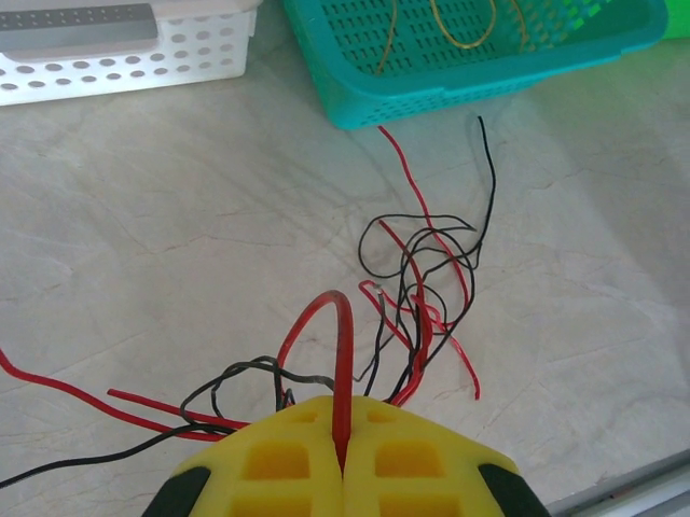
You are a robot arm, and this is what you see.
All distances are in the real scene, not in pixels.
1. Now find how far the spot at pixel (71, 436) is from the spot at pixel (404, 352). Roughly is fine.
I'd say 0.21 m.
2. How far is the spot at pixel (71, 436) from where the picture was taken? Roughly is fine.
0.24 m, roughly.
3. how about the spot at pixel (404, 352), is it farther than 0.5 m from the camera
No.
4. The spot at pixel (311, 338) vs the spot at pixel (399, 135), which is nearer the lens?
The spot at pixel (311, 338), I think.
